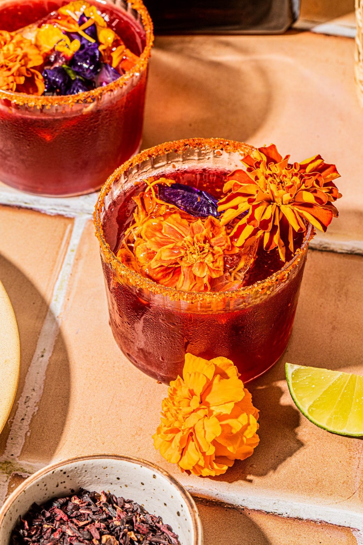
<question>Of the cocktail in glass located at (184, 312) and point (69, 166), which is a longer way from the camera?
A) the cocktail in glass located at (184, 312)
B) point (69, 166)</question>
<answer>B</answer>
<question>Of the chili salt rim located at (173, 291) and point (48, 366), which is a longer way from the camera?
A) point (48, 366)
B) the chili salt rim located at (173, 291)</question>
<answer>A</answer>
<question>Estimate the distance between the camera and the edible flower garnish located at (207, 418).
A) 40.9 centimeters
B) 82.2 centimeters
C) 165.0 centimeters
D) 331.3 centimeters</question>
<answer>A</answer>
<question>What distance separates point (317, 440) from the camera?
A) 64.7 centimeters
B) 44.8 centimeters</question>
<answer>B</answer>
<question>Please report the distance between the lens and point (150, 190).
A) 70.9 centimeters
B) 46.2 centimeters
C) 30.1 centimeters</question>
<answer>B</answer>
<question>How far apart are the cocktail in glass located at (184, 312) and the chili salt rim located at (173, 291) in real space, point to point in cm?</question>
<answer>1.4 centimeters</answer>
